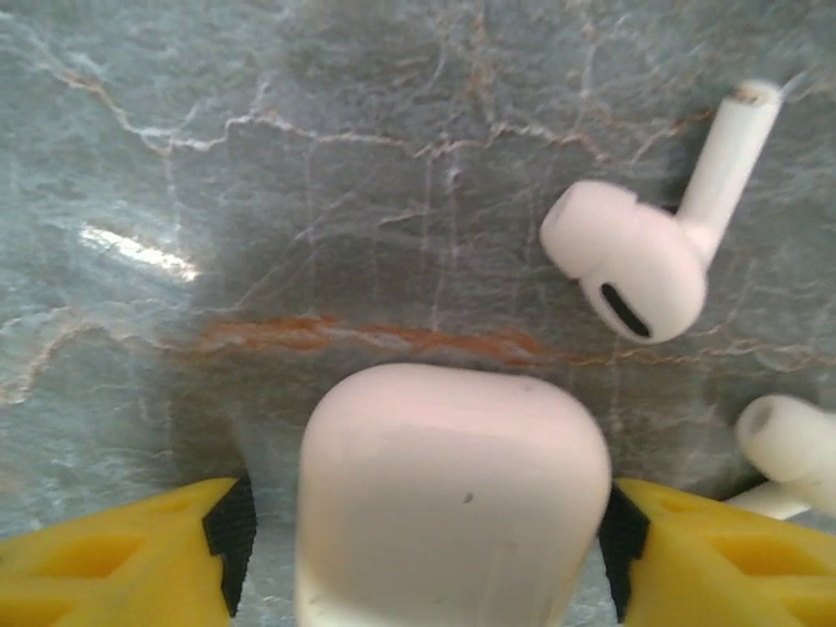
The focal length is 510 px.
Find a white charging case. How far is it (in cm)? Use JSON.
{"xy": [453, 486], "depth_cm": 7.1}
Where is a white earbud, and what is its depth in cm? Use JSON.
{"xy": [785, 434], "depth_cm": 7.5}
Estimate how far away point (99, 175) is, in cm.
6.9
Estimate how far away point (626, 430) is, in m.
0.09
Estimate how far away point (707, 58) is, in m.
0.06
